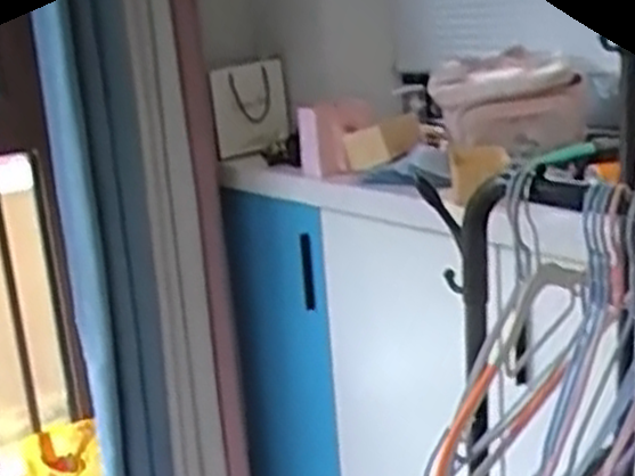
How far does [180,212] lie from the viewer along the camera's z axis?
5.567 feet

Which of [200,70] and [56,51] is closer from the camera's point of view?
[56,51]

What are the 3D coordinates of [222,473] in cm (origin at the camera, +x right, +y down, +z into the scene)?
(-21.1, 52.6, 195.7)

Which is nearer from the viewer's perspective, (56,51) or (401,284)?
(56,51)

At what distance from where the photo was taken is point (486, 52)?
59.17 inches

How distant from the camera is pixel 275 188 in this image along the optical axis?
1651 mm

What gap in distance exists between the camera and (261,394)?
6.272ft

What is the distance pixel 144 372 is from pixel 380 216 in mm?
605

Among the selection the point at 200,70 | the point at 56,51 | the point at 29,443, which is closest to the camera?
the point at 56,51

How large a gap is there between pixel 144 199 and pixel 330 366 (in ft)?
1.584

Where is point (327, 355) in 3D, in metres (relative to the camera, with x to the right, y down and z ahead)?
(0.020, 0.231, 1.718)

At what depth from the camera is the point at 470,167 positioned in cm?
127.4

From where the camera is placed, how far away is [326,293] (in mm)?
1661

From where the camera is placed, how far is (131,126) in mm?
1581

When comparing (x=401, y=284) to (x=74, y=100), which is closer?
(x=74, y=100)

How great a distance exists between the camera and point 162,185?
1.634 meters

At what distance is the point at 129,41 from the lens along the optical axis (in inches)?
59.66

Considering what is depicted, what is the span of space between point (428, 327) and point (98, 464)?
0.803 metres

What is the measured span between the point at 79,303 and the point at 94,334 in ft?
0.226

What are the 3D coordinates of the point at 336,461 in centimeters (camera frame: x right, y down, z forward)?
(4.0, 45.9, 180.0)

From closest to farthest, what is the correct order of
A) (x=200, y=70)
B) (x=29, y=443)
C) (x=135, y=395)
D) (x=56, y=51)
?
(x=56, y=51) < (x=200, y=70) < (x=135, y=395) < (x=29, y=443)

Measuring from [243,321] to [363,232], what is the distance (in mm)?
382

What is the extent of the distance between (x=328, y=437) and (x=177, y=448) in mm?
348
